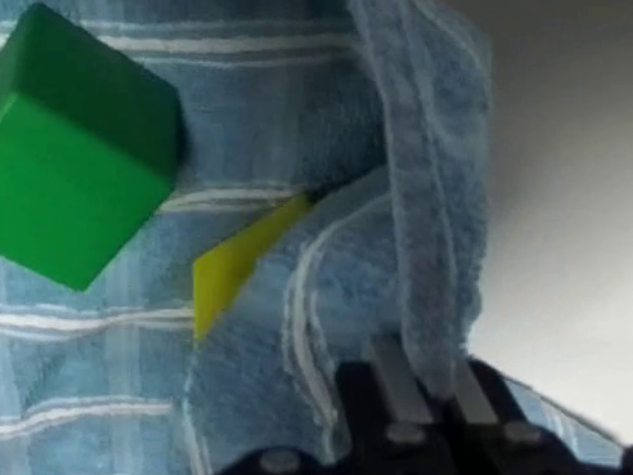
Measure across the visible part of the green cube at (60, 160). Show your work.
True span ≈ 6.8 cm
Edges: (2, 256), (125, 55)
Span in the image = √((125 - 2)² + (256 - 55)²) = 236 px
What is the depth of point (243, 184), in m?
0.291
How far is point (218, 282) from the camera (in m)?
0.300
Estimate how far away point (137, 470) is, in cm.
40.6
